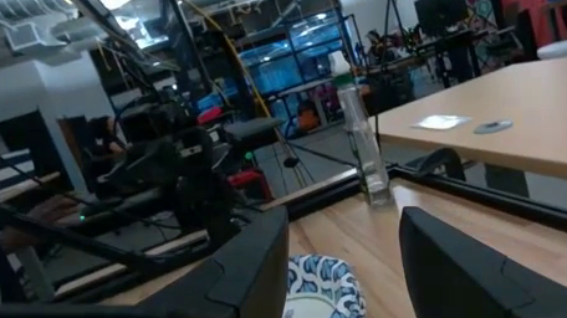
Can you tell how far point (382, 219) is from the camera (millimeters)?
644 millimetres
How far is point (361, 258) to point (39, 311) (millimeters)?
536 millimetres
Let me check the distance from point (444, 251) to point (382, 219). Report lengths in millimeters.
586 millimetres
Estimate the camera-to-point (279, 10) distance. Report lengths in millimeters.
5237 millimetres
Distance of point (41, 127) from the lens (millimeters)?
3738 millimetres
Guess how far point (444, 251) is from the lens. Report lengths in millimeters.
78 millimetres
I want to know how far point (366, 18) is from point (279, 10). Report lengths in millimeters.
1138 millimetres
